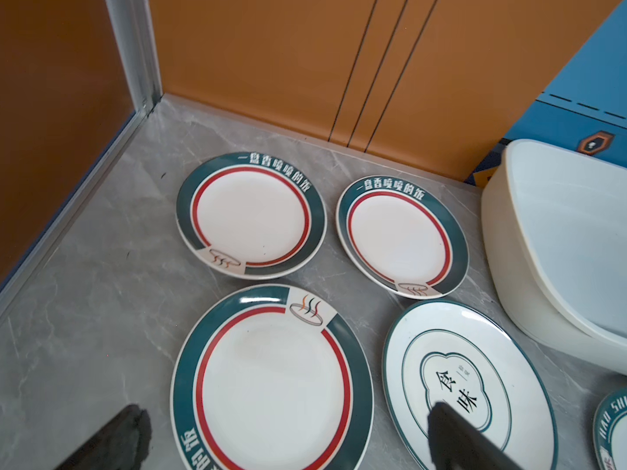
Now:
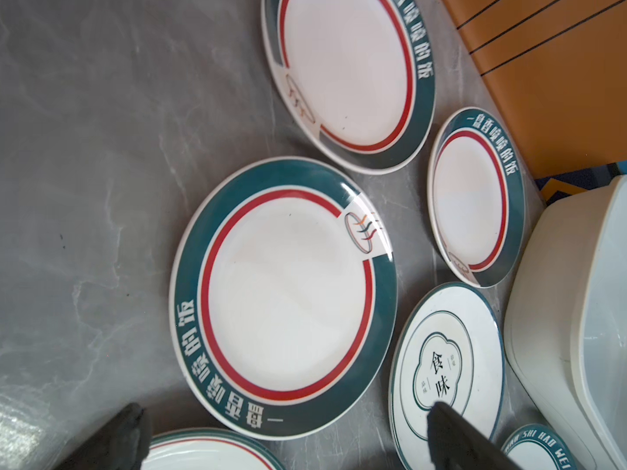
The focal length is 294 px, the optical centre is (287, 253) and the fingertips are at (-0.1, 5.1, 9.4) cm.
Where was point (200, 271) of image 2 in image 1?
[193, 404]
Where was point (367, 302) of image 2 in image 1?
[340, 361]
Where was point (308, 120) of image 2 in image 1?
[234, 266]
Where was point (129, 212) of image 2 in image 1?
[139, 389]
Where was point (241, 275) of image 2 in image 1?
[227, 392]
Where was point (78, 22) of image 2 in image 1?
[86, 298]
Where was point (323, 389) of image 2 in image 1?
[332, 454]
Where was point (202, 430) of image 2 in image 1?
out of view
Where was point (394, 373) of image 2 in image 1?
[393, 410]
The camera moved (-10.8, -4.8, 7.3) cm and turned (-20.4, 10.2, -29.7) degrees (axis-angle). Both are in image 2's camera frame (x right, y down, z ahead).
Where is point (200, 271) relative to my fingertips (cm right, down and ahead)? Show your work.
Match in image 1: (193, 404)
Lens distortion: small
Without the rotation = (193, 404) rotated by (20.4, -10.2, 29.7) degrees = (105, 222)
Disparity in x = 105 - 200 = -95 px
Pixels from centre = 105 - 287 = -182 px
Depth = (focal length · move right - pixels from centre · move ahead) / disparity = (294 · (-10.8) - (-182) · 7.3) / (-95) = (-3175.2 - (-1328.6)) / (-95) = -1846.6 / (-95) = 19.4 cm
Right of the camera = (x - centre x) · depth / focal length = (200 - 287) · 19.4 / 294 = -5.7 cm
Down from the camera = (y - centre y) · depth / focal length = (271 - 253) · 19.4 / 294 = 1.2 cm
From the fingertips = (right, down, depth) - fingertips = (-5.7, 1.2, 19.4) - (-0.1, 5.1, 9.4) = (-5.6, -3.9, 10.0) cm
Between the fingers? no
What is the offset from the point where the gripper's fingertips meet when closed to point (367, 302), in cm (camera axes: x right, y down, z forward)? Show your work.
Match in image 1: (340, 361)
Lens distortion: small
Without the rotation = (340, 361) rotated by (20.4, -10.2, 29.7) degrees = (257, 254)
Disparity in x = 257 - 367 = -110 px
Pixels from centre = 257 - 287 = -30 px
Depth = (focal length · move right - pixels from centre · move ahead) / disparity = (294 · (-10.8) - (-30) · 7.3) / (-110) = (-3175.2 - (-219)) / (-110) = -2956.2 / (-110) = 26.9 cm
Right of the camera ≈ 7.3 cm
Down from the camera ≈ 4.2 cm
From the fingertips = (right, down, depth) - fingertips = (7.3, 4.2, 26.9) - (-0.1, 5.1, 9.4) = (7.4, -0.9, 17.5) cm
Between the fingers? no
